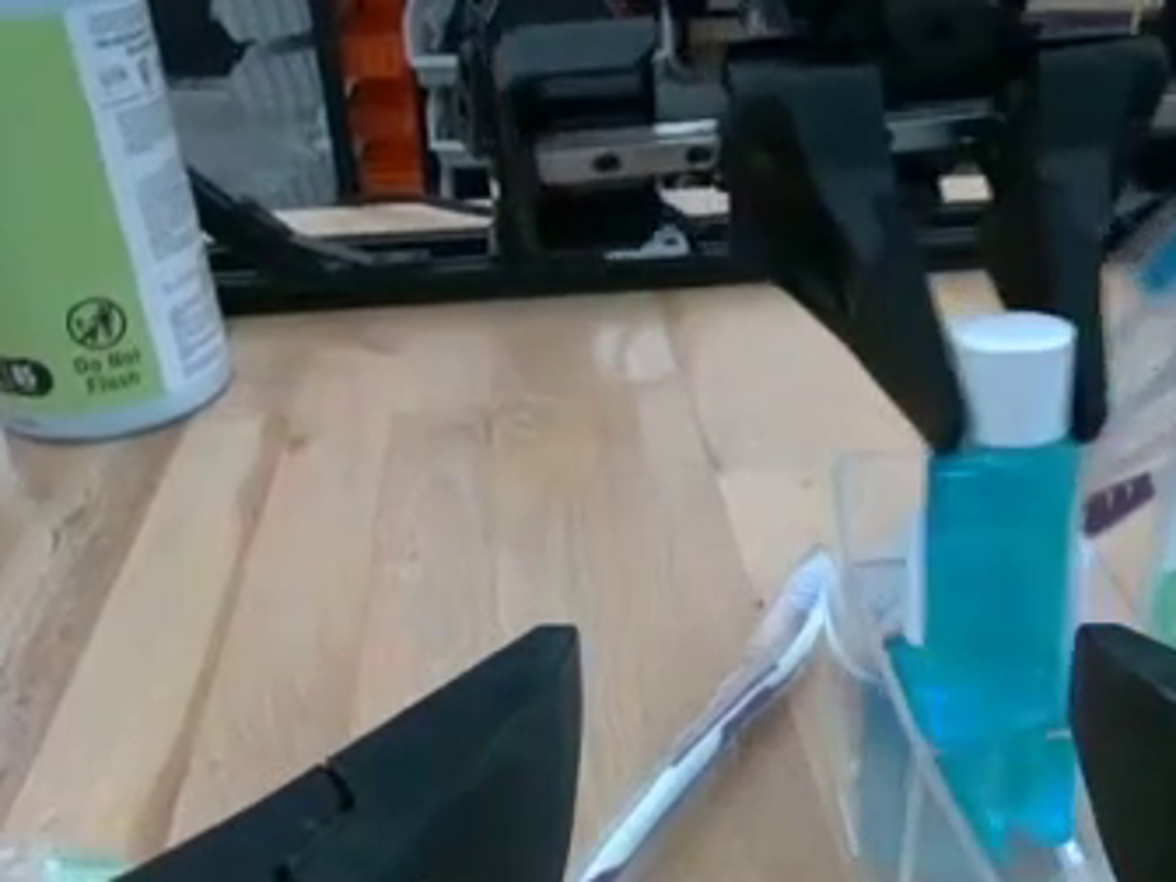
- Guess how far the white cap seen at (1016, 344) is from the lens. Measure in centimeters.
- 20.7 cm
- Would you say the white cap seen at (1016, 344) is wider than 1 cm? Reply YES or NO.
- YES
